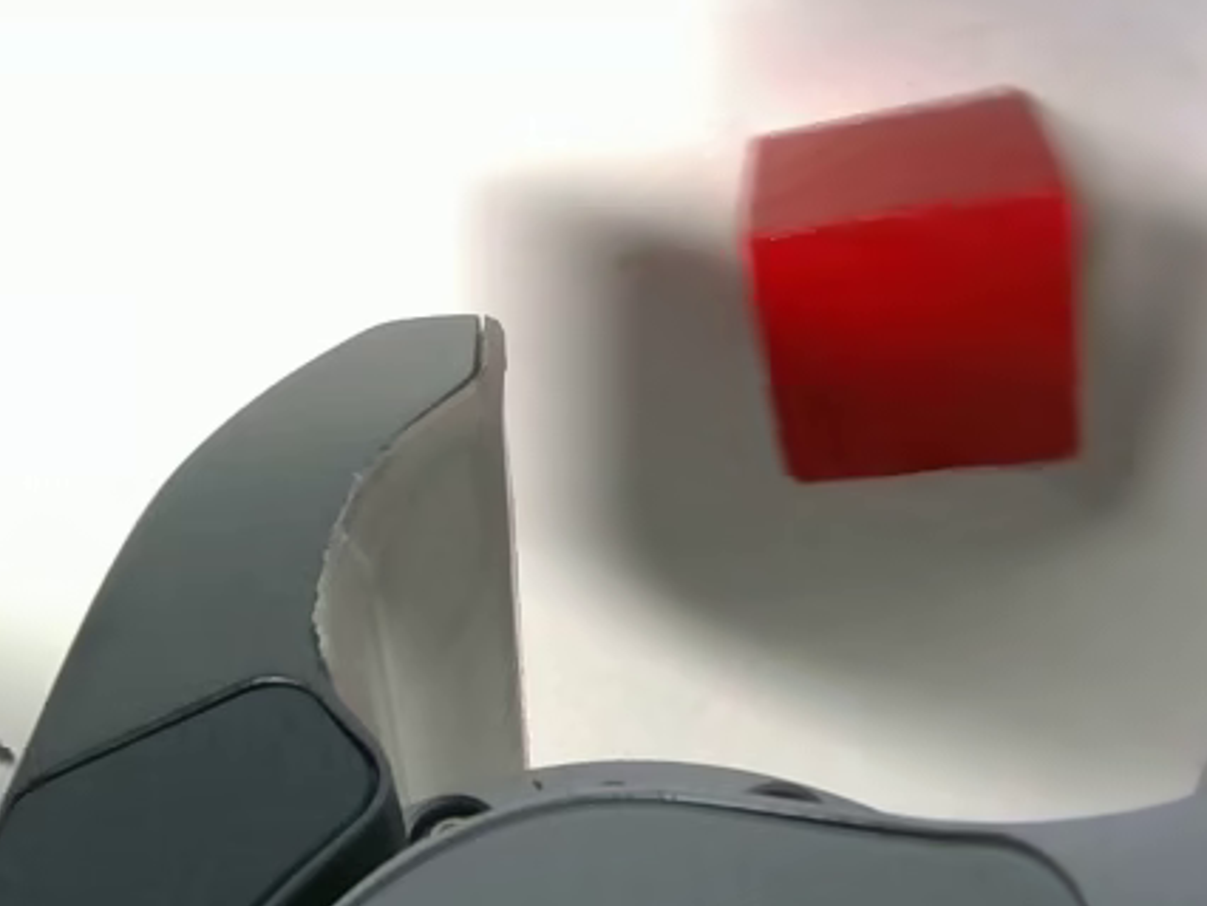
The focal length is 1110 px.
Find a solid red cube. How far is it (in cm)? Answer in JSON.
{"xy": [910, 230], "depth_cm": 13.8}
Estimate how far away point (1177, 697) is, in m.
0.214
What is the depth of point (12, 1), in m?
0.197
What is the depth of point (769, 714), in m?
0.244
